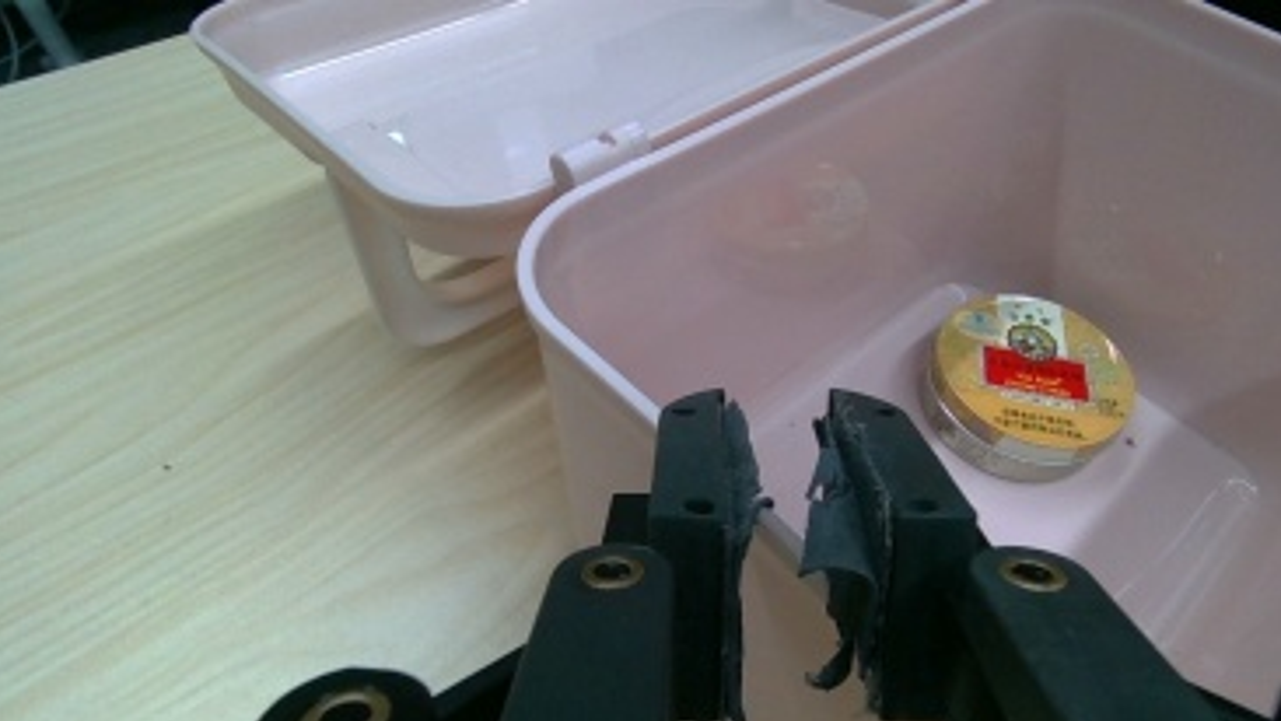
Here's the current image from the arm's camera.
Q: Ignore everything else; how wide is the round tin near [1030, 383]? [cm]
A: 6.7 cm
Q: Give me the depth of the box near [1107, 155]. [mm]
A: 257 mm
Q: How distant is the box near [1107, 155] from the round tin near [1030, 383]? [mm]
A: 81 mm
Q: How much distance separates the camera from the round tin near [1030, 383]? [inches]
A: 10.3 in
